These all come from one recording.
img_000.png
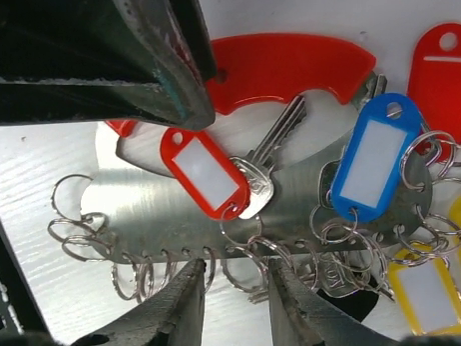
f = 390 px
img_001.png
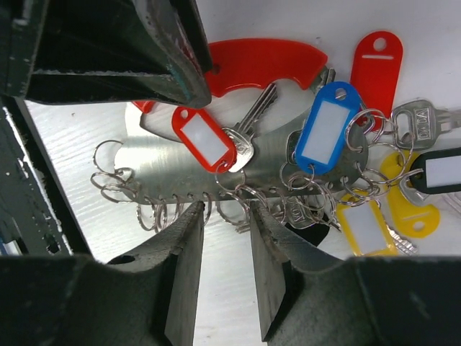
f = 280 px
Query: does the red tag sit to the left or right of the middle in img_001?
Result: right
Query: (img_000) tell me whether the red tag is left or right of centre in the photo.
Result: right
